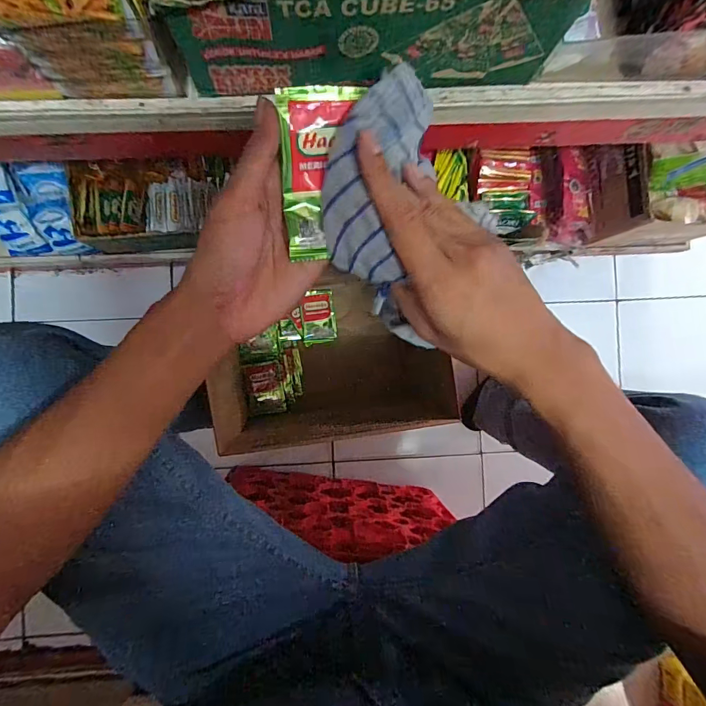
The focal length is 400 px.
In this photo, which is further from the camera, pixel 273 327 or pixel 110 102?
pixel 273 327

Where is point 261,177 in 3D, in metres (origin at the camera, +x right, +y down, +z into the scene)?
(-0.053, -0.102, 0.224)

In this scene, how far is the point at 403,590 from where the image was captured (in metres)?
0.397

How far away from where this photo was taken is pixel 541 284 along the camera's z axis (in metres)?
0.881

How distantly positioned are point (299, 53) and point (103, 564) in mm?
377

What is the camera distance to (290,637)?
353 millimetres

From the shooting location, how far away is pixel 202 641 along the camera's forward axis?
1.031ft

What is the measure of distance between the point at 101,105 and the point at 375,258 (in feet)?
0.752

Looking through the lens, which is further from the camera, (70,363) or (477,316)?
(70,363)

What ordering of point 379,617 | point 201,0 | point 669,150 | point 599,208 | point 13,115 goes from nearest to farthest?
point 201,0, point 13,115, point 379,617, point 669,150, point 599,208

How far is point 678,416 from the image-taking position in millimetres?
331

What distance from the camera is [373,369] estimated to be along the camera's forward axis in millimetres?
774

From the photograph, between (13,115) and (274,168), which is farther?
(13,115)

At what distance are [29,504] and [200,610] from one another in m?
0.166

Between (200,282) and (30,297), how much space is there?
29.90 inches

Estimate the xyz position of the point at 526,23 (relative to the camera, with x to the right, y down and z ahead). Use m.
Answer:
(0.105, -0.201, 0.243)

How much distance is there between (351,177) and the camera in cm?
23.9

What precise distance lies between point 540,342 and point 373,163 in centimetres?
14.9

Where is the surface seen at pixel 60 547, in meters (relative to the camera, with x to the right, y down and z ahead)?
(-0.196, 0.129, 0.257)

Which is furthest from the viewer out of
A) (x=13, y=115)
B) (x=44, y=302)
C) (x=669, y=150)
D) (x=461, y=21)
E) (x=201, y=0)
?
(x=44, y=302)

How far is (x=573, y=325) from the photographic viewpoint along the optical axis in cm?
88.2

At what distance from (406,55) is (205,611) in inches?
17.49

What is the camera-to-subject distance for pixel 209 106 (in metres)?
0.278
